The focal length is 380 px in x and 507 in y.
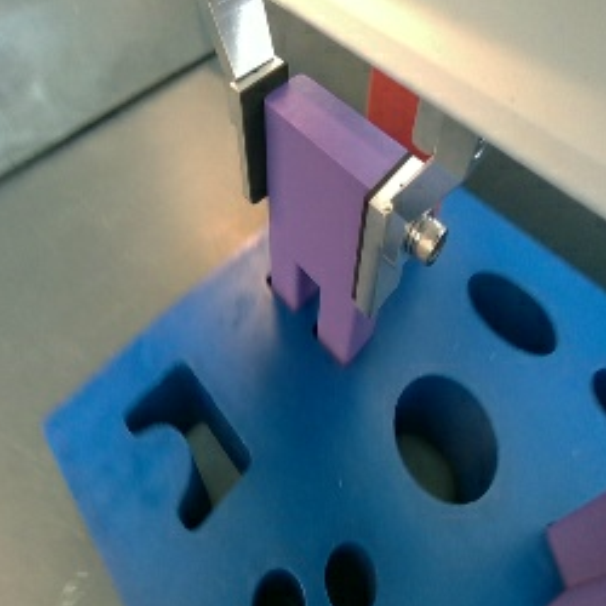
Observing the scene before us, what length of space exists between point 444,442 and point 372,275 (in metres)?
0.11

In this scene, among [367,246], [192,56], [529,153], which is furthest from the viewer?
[192,56]

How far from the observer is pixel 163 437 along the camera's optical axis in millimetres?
153

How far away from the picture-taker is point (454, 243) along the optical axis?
0.21m

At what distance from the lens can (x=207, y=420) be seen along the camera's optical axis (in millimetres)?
197

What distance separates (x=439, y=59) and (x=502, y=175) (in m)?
0.24

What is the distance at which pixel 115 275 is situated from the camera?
25.5 centimetres

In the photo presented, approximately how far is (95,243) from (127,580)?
19.4cm

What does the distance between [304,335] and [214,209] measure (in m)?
0.14

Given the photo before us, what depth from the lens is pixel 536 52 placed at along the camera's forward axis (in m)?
0.06

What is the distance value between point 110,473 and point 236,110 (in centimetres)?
11.4

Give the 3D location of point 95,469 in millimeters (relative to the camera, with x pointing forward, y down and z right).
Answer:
(146, 49, -81)

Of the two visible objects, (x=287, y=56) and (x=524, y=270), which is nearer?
(x=524, y=270)

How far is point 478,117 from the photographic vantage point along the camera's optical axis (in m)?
0.07

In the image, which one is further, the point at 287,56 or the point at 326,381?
the point at 287,56

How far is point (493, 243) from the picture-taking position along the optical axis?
0.690ft

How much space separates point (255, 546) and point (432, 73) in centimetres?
12.5

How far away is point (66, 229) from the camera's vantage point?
273 millimetres

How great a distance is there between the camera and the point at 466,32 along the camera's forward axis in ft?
0.23

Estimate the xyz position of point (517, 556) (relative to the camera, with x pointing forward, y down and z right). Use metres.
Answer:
(0.137, 0.069, 0.078)

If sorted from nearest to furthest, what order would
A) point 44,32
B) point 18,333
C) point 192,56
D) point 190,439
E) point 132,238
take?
point 190,439 < point 18,333 < point 132,238 < point 44,32 < point 192,56

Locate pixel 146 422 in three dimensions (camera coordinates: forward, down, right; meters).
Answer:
(0.171, 0.041, -0.071)
